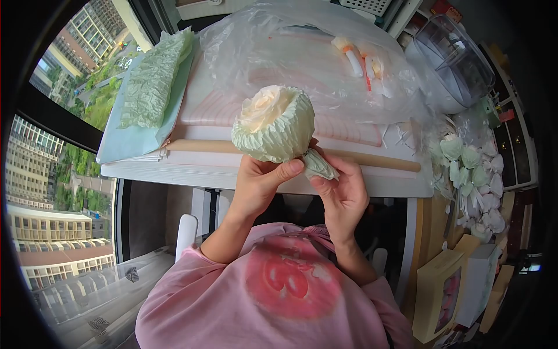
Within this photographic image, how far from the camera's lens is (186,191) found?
0.975 m

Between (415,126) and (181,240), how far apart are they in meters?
0.627

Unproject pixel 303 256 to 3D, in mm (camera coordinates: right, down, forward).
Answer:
(51, 169, 349)

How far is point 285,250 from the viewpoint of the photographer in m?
0.357

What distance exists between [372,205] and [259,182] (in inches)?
37.87

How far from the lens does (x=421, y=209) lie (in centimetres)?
32.5

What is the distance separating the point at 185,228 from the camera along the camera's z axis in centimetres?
39.6

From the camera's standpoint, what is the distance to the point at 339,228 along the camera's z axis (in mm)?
215

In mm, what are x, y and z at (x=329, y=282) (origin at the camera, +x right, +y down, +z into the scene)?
(77, 162, 232)

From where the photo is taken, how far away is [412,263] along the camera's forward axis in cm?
31.3

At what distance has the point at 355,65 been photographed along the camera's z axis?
0.324 m

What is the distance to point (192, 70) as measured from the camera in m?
0.314

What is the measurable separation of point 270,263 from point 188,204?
92.2 cm

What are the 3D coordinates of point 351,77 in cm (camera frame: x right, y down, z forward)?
(15.9, -22.0, 33.0)

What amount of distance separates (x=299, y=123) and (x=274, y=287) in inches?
8.26

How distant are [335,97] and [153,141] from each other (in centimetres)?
33.5

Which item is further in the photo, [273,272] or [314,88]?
[314,88]

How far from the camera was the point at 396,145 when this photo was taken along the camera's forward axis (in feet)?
1.020

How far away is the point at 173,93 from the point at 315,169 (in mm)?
335
